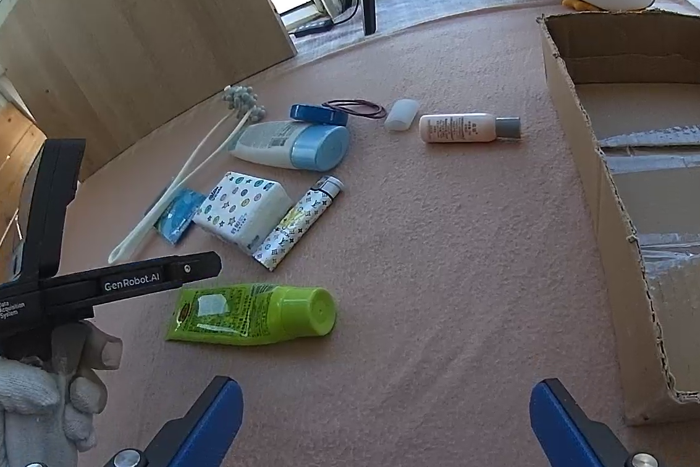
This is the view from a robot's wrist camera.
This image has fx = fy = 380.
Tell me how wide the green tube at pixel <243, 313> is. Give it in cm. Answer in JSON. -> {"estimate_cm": 3.8}
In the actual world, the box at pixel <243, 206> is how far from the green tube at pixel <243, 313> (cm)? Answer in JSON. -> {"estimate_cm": 8.6}
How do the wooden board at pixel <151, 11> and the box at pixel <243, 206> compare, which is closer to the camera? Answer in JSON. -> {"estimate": "box"}
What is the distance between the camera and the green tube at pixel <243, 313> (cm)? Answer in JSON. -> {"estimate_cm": 22.4}
